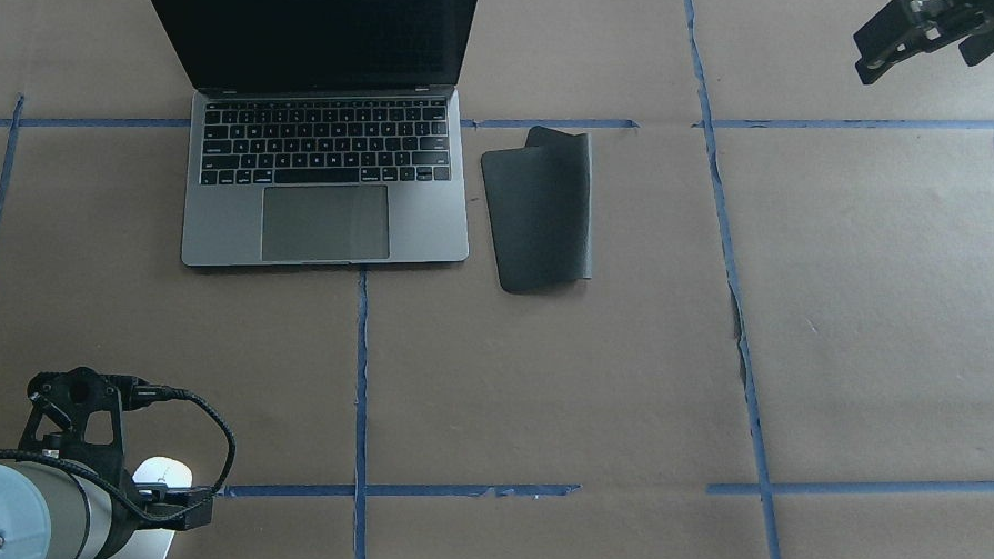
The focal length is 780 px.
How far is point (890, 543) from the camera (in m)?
0.74
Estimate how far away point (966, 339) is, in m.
0.82
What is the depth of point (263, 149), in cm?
87.3
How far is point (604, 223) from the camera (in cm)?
85.6
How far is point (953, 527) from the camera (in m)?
0.75
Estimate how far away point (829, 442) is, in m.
0.78
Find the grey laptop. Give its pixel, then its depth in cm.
(324, 128), 89.0 cm
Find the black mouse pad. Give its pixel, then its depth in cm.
(540, 190), 86.2 cm
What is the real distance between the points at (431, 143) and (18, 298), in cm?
47.6
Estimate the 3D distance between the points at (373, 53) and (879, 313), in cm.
61.8
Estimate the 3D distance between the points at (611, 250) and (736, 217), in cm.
14.7
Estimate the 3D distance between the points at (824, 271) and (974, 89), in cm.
32.4
